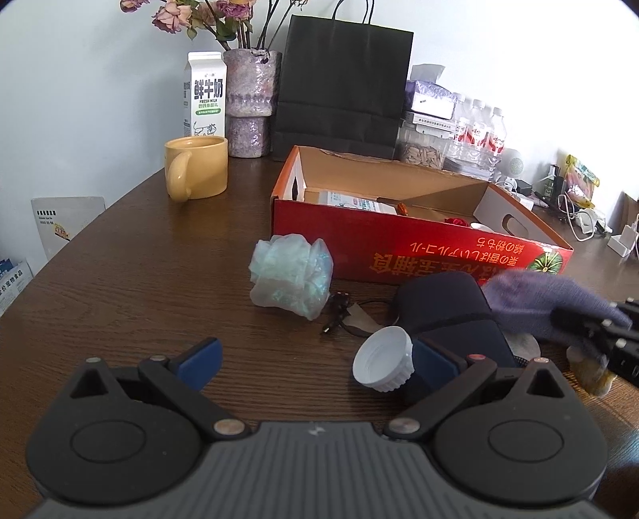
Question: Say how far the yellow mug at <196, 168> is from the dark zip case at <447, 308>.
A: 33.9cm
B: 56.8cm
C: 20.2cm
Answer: A

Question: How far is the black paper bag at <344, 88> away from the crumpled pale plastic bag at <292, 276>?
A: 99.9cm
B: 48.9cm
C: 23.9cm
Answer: B

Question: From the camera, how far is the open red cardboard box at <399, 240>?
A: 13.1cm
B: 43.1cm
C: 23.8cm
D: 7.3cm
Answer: C

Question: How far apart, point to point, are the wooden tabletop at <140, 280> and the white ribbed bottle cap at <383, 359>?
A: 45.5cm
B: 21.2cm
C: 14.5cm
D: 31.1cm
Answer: B

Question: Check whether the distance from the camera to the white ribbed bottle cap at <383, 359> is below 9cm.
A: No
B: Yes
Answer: A

